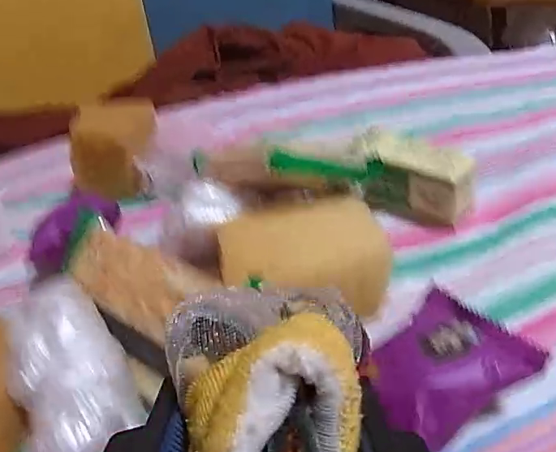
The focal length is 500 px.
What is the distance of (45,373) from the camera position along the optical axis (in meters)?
0.15

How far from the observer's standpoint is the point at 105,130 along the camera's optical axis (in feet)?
1.01

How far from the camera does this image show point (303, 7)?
96.2 centimetres

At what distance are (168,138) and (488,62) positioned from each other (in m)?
0.37

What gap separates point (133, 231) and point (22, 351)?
137mm

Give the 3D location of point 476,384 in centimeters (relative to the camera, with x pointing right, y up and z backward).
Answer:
(5.9, -4.6, -13.4)

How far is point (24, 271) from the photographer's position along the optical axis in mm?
266

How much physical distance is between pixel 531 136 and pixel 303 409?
0.32 meters

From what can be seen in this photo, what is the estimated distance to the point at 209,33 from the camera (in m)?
0.63

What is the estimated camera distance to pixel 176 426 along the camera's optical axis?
0.10 m

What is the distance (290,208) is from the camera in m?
0.22

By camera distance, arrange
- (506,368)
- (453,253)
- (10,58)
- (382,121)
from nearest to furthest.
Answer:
(506,368) → (453,253) → (382,121) → (10,58)

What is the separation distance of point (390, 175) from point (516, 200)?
0.08 metres

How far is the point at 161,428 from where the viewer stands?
0.297 ft

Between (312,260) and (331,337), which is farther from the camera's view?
(312,260)

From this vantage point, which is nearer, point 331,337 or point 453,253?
point 331,337

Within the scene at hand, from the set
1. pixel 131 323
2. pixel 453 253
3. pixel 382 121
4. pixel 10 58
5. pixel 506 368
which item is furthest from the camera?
pixel 10 58

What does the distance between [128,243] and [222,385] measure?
127mm

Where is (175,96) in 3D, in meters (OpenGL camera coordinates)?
(-0.109, 0.140, -0.515)

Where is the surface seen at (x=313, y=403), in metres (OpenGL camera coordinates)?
(0.007, -0.034, -0.091)

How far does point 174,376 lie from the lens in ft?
0.33

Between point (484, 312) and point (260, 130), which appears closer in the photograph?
point (484, 312)
